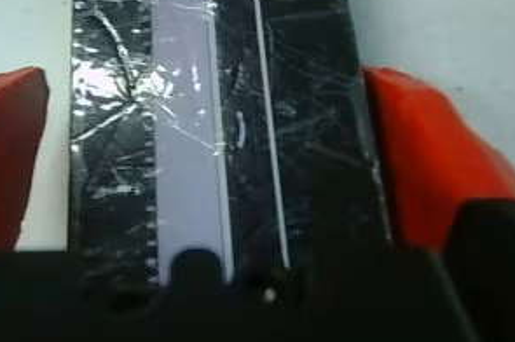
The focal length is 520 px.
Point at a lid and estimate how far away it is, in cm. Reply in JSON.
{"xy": [203, 70], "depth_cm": 10.8}
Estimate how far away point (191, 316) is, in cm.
5.4
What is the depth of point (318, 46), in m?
0.106
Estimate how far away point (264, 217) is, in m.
0.097
